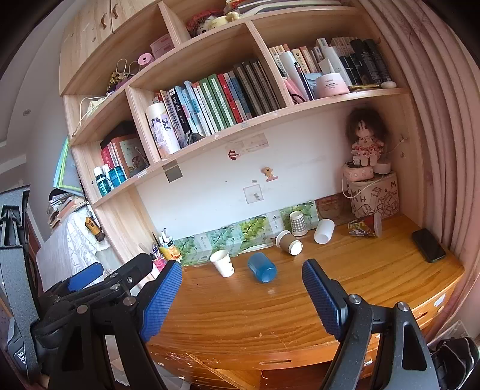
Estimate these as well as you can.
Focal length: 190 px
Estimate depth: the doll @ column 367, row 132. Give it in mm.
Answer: Close to 502 millimetres.
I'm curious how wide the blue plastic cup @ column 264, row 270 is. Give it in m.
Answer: roughly 0.065 metres
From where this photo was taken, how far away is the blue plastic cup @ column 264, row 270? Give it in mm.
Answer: Roughly 537 millimetres.
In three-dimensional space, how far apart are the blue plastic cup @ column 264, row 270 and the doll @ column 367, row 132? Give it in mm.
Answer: Roughly 595 millimetres in a straight line.
